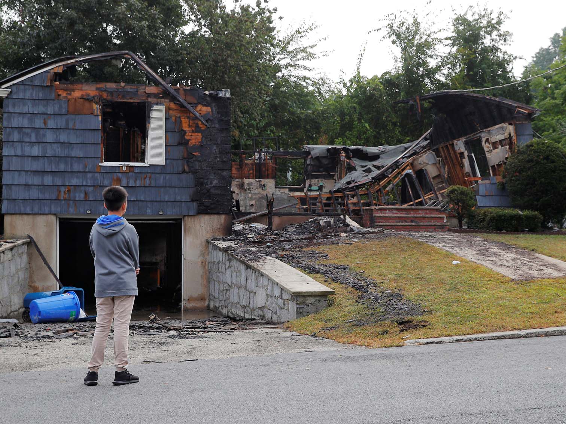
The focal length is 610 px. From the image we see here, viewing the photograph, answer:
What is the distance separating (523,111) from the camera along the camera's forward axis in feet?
64.3

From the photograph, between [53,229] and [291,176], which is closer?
[53,229]

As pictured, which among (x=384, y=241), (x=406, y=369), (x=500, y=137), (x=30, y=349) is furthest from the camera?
(x=500, y=137)

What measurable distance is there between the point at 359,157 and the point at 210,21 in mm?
8326

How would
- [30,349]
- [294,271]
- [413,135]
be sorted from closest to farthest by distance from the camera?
[30,349], [294,271], [413,135]

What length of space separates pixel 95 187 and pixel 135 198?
1040 mm

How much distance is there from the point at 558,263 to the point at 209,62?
633 inches

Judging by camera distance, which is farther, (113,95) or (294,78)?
(294,78)

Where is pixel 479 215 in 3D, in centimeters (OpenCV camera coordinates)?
(577, 10, 1770)

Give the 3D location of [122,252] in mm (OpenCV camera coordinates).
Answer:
(-1430, 358, 5395)

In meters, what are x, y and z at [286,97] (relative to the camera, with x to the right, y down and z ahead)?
(0.18, -6.52, 34.50)

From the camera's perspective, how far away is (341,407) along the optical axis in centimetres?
431

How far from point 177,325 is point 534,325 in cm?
569

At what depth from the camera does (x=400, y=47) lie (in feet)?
120

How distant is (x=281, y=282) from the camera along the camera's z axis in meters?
9.70

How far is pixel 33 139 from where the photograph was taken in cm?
1546

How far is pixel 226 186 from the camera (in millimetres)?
16451

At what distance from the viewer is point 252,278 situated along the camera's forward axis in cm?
1158

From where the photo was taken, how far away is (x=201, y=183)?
16.3 m

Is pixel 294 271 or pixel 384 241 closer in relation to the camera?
pixel 294 271

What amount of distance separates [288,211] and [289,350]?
659 inches

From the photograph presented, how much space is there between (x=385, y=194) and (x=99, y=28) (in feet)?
40.8

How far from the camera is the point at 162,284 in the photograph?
24277mm
